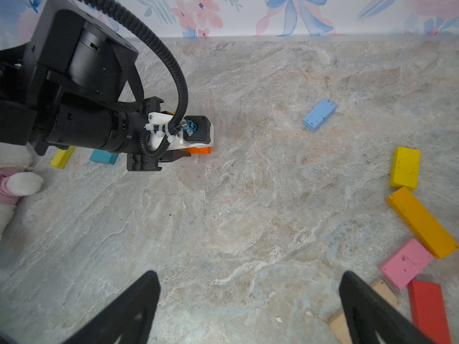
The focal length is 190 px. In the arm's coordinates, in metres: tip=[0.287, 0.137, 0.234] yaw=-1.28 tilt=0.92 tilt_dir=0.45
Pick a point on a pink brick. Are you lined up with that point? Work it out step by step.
Pink brick: at (405, 263)
Spot straight below the gripper: (281, 273)
Offset right in the picture ≈ 0.166 m
Offset up in the picture ≈ 0.014 m
Picture right, in the arm's axes = (cos(yaw), sin(yaw)) = (cos(-1.28), sin(-1.28)) = (0.287, -0.958)
Picture up, in the arm's axes = (-sin(yaw), cos(yaw)) = (0.958, 0.287)
Move = offset right × picture right + offset up × picture up = 0.166 × (0.287, -0.958) + 0.014 × (0.958, 0.287) = (0.061, -0.155) m
New position = tip + move = (0.287, 0.137) + (0.061, -0.155) = (0.348, -0.018) m
Distance to move = √(0.061² + (-0.155)²) = 0.167 m
Lined up (within 0.02 m)? 0.167 ≥ 0.02, so no
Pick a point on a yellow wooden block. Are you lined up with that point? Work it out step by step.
Yellow wooden block: at (438, 241)
Spot straight below the gripper: (281, 273)
Offset right in the picture ≈ 0.212 m
Offset up in the picture ≈ 0.038 m
Picture right, in the arm's axes = (cos(yaw), sin(yaw)) = (cos(-1.28), sin(-1.28)) = (0.287, -0.958)
Picture up, in the arm's axes = (-sin(yaw), cos(yaw)) = (0.958, 0.287)
Move = offset right × picture right + offset up × picture up = 0.212 × (0.287, -0.958) + 0.038 × (0.958, 0.287) = (0.097, -0.192) m
New position = tip + move = (0.287, 0.137) + (0.097, -0.192) = (0.384, -0.055) m
Distance to move = √(0.097² + (-0.192)²) = 0.215 m
Lined up (within 0.02 m)? 0.215 ≥ 0.02, so no
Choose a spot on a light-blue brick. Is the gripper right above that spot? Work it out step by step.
Light-blue brick: at (325, 108)
Spot straight below the gripper: (281, 273)
Offset right in the picture ≈ 0.100 m
Offset up in the picture ≈ 0.267 m
Picture right, in the arm's axes = (cos(yaw), sin(yaw)) = (cos(-1.28), sin(-1.28)) = (0.287, -0.958)
Picture up, in the arm's axes = (-sin(yaw), cos(yaw)) = (0.958, 0.287)
Move = offset right × picture right + offset up × picture up = 0.100 × (0.287, -0.958) + 0.267 × (0.958, 0.287) = (0.284, -0.019) m
New position = tip + move = (0.287, 0.137) + (0.284, -0.019) = (0.571, 0.118) m
Distance to move = √(0.284² + (-0.019)²) = 0.285 m
Lined up (within 0.02 m)? 0.285 ≥ 0.02, so no
